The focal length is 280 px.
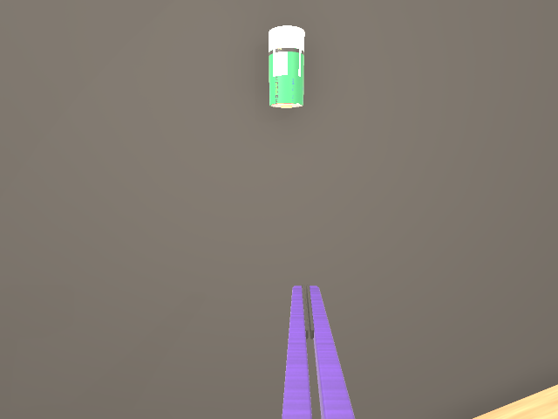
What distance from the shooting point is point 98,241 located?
0.826ft

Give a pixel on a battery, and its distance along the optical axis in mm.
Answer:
(286, 66), 196 mm

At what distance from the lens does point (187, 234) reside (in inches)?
9.90

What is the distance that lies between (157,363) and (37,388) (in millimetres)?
130

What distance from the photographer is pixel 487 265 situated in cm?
26.3

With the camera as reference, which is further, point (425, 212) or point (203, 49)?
point (425, 212)

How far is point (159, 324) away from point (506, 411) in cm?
37.6

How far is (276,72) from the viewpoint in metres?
0.20

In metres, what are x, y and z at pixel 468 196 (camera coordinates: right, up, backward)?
(0.167, 0.011, -0.247)

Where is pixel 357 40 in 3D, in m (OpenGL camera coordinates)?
(0.060, 0.130, -0.216)

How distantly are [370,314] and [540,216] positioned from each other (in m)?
0.18

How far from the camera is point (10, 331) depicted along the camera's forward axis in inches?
10.72

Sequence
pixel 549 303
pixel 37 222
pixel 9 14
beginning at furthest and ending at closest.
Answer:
1. pixel 549 303
2. pixel 37 222
3. pixel 9 14

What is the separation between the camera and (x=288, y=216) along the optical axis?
0.817 feet

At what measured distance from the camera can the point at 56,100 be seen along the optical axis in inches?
8.77

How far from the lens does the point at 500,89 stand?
22.6 centimetres

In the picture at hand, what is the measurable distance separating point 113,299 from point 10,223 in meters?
0.11

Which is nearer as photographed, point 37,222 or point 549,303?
point 37,222
